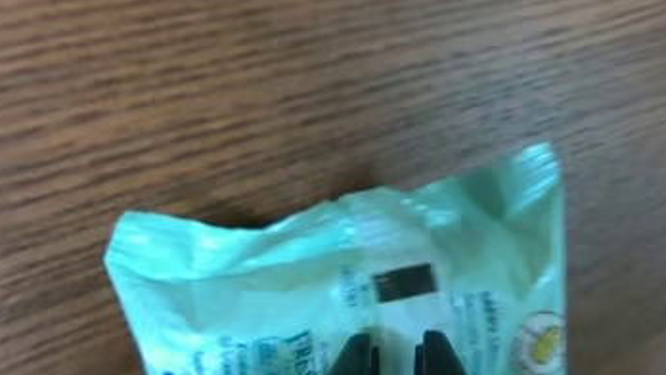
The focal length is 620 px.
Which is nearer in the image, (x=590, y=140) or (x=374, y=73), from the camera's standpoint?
(x=374, y=73)

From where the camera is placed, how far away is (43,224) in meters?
0.115

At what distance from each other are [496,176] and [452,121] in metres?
0.021

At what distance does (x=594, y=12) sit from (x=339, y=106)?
80 mm

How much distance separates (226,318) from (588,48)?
0.382 ft

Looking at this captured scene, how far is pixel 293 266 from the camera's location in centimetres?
11.3

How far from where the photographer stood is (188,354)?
0.355ft

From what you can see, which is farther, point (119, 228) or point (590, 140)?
point (590, 140)

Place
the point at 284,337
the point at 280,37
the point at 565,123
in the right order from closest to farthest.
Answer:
the point at 284,337 → the point at 280,37 → the point at 565,123

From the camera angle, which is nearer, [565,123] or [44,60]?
[44,60]

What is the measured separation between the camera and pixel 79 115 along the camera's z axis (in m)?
0.117

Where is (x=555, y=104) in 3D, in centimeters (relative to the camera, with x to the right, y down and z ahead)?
(5.8, -2.2, 15.5)

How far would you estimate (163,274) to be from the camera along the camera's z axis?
11.3 centimetres

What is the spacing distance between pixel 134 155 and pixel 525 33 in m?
0.097

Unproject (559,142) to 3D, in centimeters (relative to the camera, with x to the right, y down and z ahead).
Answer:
(5.9, -1.2, 15.6)

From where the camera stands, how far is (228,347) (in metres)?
0.108

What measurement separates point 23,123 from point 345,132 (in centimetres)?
6.0

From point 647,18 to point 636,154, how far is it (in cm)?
4.0

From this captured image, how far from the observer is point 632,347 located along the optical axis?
164 millimetres

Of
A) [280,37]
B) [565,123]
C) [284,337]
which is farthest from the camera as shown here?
[565,123]

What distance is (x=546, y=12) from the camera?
155 millimetres

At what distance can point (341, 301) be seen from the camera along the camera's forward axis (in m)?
0.109

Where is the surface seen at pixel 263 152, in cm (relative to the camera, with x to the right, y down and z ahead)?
(-1.4, -0.7, 12.9)
